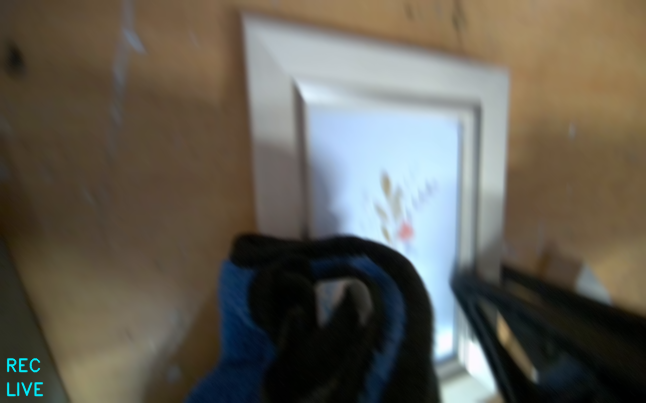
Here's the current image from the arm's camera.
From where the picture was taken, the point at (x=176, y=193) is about 9.3 centimeters away.
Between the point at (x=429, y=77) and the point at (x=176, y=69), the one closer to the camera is the point at (x=176, y=69).
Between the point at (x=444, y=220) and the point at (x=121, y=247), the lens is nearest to the point at (x=121, y=247).
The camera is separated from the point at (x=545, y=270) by 19.1 centimeters.
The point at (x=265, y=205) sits 9.9 centimeters from the camera.
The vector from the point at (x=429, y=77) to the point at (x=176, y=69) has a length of 11.6 centimeters.
